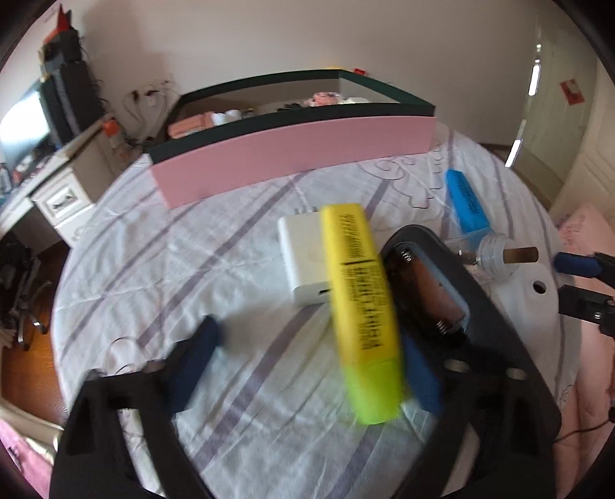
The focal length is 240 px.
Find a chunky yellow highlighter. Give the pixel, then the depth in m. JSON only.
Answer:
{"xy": [364, 306], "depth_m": 0.094}

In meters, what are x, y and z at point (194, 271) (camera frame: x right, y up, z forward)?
(-0.068, -0.012, 0.139)

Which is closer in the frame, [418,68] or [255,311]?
[255,311]

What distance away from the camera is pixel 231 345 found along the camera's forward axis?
0.110m

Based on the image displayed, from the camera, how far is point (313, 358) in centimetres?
10.5

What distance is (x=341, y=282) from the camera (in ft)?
0.324

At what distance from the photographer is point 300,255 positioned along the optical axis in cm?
12.0

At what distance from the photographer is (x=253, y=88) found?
31.4cm

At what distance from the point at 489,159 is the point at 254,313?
33.4cm

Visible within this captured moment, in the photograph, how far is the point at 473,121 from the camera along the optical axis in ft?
4.995

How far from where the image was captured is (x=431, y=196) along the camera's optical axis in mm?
177

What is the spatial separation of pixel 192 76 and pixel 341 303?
131.4 cm

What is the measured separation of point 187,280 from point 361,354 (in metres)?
0.110

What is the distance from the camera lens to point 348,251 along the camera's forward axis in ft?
0.340

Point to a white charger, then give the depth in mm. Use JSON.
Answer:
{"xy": [303, 265], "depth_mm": 117}

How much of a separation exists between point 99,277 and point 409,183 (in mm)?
275

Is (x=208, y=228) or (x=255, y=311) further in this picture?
(x=208, y=228)

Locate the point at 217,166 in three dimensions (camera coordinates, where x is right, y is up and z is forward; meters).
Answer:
(-0.068, 0.070, 0.173)

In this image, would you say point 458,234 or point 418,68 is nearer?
point 458,234

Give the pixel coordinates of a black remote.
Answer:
(441,292)
